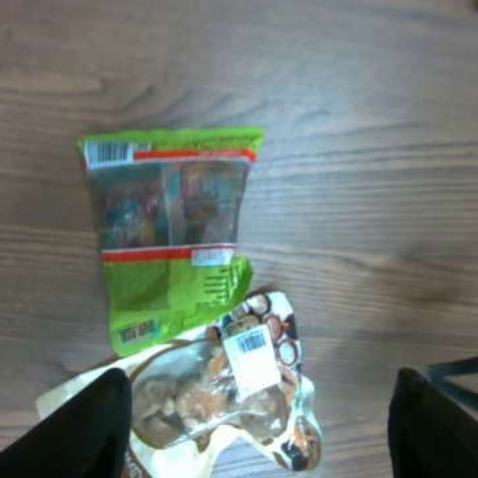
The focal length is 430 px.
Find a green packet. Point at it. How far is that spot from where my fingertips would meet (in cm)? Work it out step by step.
Where the fingertips would meet: at (249, 392), depth ≈ 9.5 cm
Green packet: at (165, 174), depth ≈ 32.3 cm
Forward = object depth − fingertip depth = 32.3 − 9.5 = 22.8 cm
Right of the fingertips ≈ -6.5 cm
Down from the fingertips ≈ -8.3 cm
Straight-line distance = √(forward² + right² + down²) = √(22.8² + (-6.5)² + (-8.3)²) = 25.1 cm
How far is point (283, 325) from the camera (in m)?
0.376
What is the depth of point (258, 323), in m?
0.372
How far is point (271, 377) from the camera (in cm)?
36.3
